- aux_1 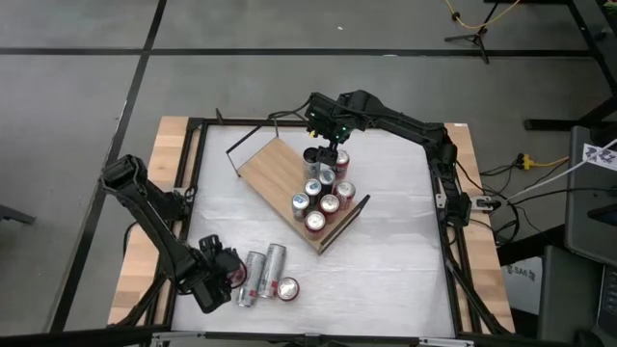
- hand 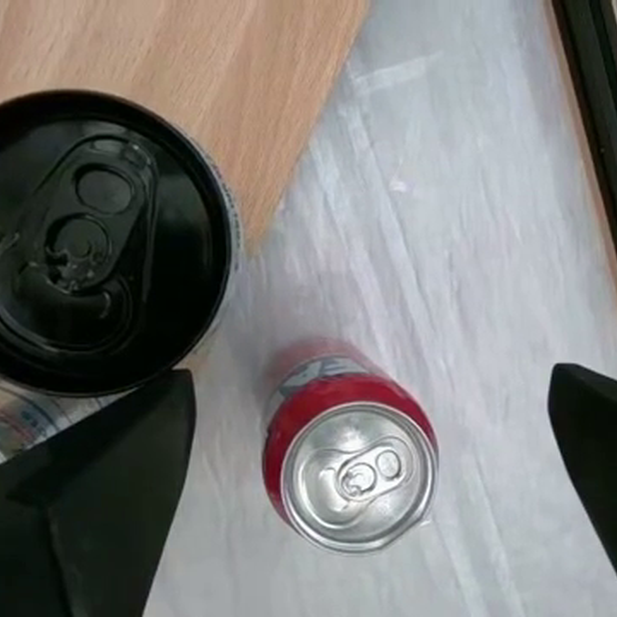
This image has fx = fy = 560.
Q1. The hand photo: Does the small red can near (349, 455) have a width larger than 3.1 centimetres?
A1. yes

